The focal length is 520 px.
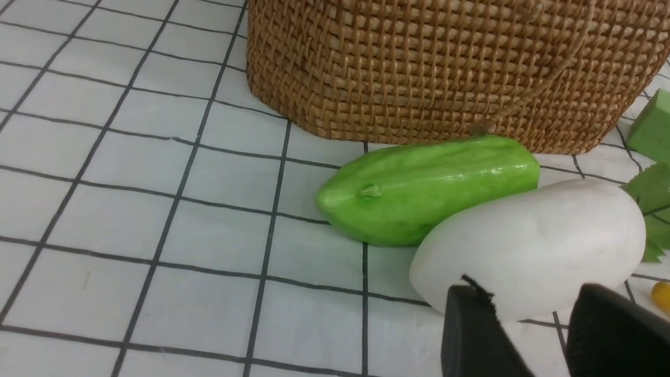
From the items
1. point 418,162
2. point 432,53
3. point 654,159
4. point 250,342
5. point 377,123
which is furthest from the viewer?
point 654,159

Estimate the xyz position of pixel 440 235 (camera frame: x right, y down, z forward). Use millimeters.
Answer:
(45, 20, 222)

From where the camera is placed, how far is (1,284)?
0.653 ft

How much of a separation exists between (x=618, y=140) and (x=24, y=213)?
1.215ft

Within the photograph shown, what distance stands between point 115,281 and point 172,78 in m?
0.143

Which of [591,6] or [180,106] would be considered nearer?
[591,6]

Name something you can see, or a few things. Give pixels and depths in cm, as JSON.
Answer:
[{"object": "radish", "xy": [531, 247], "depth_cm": 20.9}, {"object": "cucumber", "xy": [426, 187], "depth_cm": 23.8}]

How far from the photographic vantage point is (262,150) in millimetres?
284

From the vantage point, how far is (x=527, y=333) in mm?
242

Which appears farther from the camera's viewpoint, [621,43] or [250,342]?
[621,43]

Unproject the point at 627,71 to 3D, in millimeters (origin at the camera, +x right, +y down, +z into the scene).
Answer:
(166, -66, 300)

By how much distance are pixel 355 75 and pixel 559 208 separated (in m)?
0.119

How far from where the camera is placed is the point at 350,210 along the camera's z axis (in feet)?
0.766

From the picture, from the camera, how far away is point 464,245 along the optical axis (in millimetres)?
213

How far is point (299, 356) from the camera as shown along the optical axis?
0.207 meters

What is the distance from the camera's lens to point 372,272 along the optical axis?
244 millimetres

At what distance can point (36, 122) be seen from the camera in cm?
26.1
